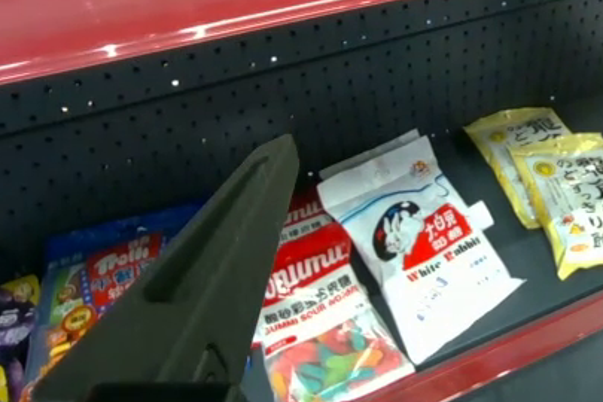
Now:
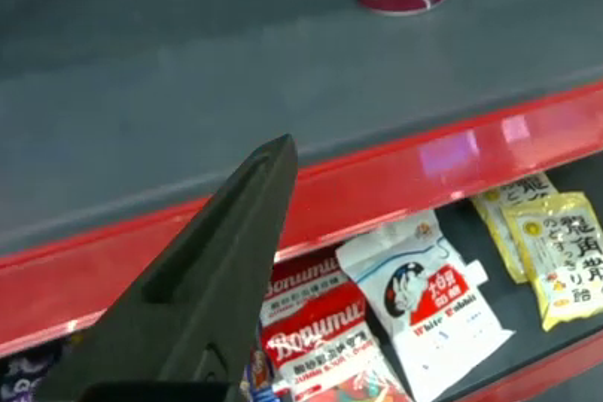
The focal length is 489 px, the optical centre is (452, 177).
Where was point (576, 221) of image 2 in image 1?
[594, 162]
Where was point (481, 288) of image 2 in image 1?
[486, 232]
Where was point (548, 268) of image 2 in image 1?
[564, 210]
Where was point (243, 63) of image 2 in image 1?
out of view
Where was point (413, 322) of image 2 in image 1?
[406, 266]
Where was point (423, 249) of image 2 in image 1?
[419, 187]
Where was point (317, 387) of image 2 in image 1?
[292, 339]
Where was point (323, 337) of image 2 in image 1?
[300, 281]
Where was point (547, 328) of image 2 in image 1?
[563, 276]
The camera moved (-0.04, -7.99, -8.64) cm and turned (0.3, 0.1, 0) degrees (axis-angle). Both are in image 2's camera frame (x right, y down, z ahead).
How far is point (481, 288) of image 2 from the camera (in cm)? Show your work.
In image 1: (486, 232)
Lens distortion: small
With the camera's turn undone = (486, 232) rotated by (-0.3, -0.1, 0) degrees = (485, 235)
Shift in y = 235 − 288 = -53 px
Pixels from centre = 235 − 177 = 58 px
Depth = (focal length × move down − pixels from centre × move ahead) ÷ shift = (489 × (-7.99) − 58 × (-8.64)) ÷ (-53) = (-3907.11 − (-501.12)) ÷ (-53) = -3405.99 ÷ (-53) = 64.3 cm
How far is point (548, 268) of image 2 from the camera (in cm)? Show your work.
In image 1: (564, 210)
Lens distortion: small
With the camera's turn undone = (564, 210) rotated by (-0.3, -0.1, 0) degrees = (563, 213)
Shift in y = 213 − 268 = -55 px
Pixels from centre = 213 − 177 = 36 px
Depth = (focal length × move down − pixels from centre × move ahead) ÷ shift = (489 × (-7.99) − 36 × (-8.64)) ÷ (-55) = (-3907.11 − (-311.04)) ÷ (-55) = -3596.07 ÷ (-55) = 65.4 cm
